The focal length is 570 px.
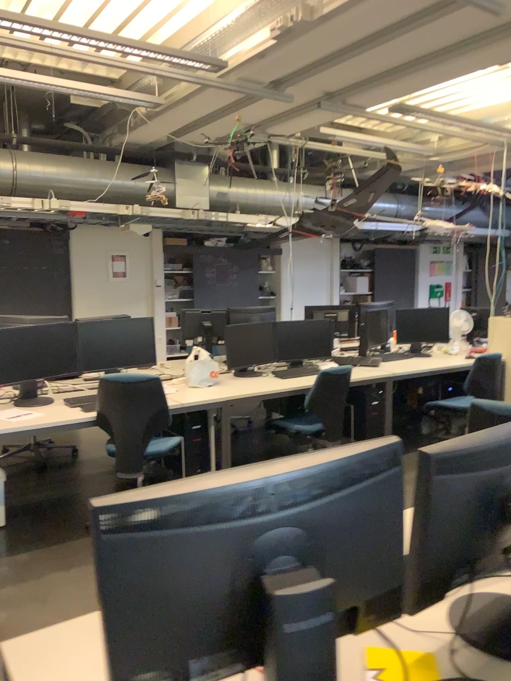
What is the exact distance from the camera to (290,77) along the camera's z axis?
3711 millimetres

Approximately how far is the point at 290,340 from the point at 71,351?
6.21 feet

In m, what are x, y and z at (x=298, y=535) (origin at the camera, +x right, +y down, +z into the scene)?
(0.07, 0.32, 0.92)

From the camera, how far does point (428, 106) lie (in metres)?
4.30

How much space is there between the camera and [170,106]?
172 inches

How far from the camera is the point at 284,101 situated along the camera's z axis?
4.18m

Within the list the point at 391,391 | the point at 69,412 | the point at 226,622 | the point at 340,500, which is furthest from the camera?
the point at 391,391

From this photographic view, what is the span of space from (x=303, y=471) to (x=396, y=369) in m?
3.99

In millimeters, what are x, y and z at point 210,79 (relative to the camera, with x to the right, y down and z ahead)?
(-306, -1712, 3748)

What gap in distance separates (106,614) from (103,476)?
11.4 feet

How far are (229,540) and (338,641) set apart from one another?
545 millimetres

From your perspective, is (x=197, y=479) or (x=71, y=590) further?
(x=71, y=590)

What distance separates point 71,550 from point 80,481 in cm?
103

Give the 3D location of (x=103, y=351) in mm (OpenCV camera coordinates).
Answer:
(-1068, 89, 3963)

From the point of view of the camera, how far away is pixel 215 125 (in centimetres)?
491

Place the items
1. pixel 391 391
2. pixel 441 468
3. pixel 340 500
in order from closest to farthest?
1. pixel 340 500
2. pixel 441 468
3. pixel 391 391

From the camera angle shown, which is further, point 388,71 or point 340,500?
point 388,71

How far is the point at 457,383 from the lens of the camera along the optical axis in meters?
4.94

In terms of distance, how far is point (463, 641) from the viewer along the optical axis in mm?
1231

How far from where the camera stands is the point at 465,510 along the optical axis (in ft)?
3.86

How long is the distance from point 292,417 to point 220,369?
26.4 inches

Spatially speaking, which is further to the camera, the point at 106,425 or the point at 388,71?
the point at 388,71

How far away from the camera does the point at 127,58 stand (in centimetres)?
326
